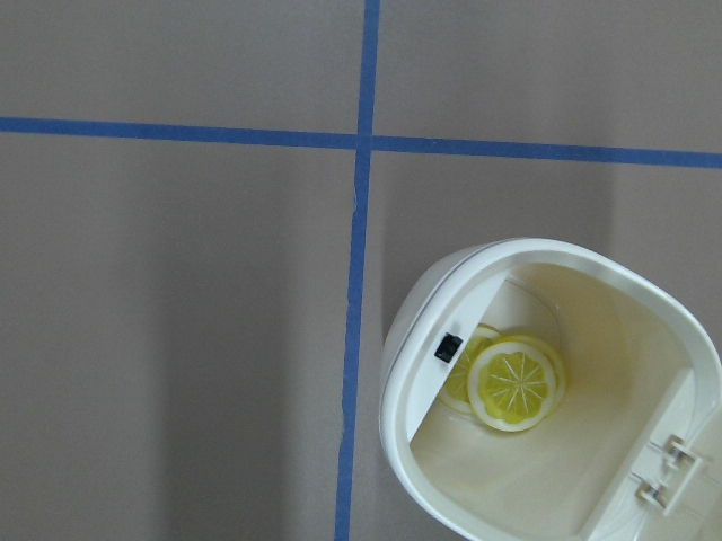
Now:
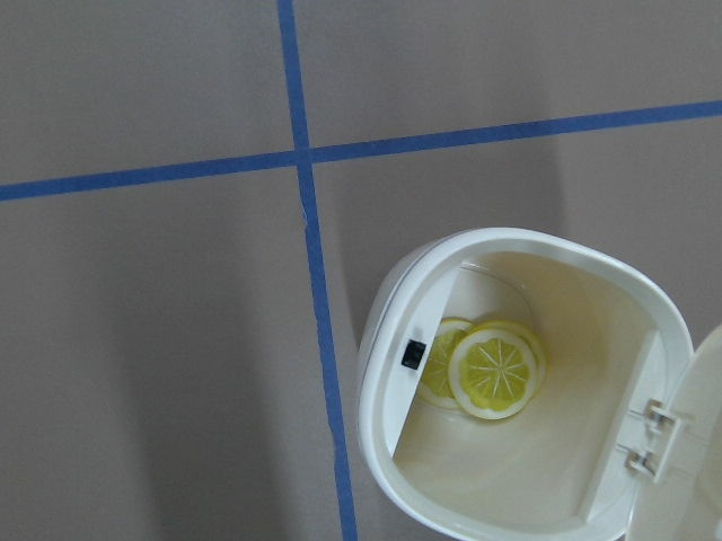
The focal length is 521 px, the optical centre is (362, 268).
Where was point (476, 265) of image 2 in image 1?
[515, 277]
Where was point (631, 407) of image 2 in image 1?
[651, 439]
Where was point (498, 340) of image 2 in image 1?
[522, 355]
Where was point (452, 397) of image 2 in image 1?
[468, 402]
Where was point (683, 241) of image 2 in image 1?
out of view
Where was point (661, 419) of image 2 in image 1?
[680, 456]
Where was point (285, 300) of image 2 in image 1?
[322, 278]
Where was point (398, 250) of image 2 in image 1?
[440, 249]
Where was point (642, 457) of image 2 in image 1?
[654, 489]
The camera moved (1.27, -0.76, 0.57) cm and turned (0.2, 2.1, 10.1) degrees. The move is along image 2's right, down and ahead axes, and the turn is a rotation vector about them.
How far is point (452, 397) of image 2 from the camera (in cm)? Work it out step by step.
In image 1: (468, 402)
Lens distortion: small
With the camera's turn undone = (468, 402) rotated by (-0.2, -2.1, -10.1) degrees = (470, 384)
Parallax in x = 470 - 452 = 18 px
Pixels from centre = 470 - 362 = 108 px
Depth = (focal length × move right - pixels from centre × move ahead) / parallax = (521 × 1.27 - 108 × 0.57) / 18 = (661.67 - 61.56) / 18 = 600.11 / 18 = 33.3 cm
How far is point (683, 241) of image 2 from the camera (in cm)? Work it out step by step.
In image 1: out of view, so can't triangulate
Depth ≈ 35.2 cm
